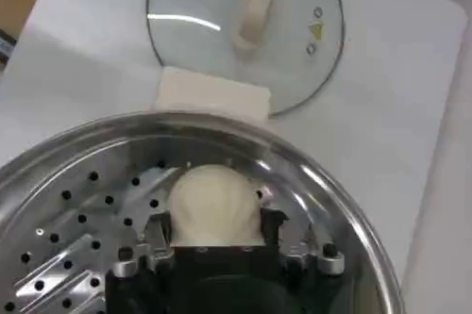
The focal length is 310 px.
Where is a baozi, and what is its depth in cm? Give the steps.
Location: (212, 206)
Edge pixels: (168, 207), (261, 203)
Size in the image = √((261 − 168)² + (207 − 203)²) = 93 px
Real size ≈ 6.0 cm
Depth = focal length × real size ÷ size in the image = 310 × 6.0 ÷ 93 = 20.0 cm
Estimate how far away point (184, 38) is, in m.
0.419
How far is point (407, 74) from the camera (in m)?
0.452
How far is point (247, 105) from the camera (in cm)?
20.6
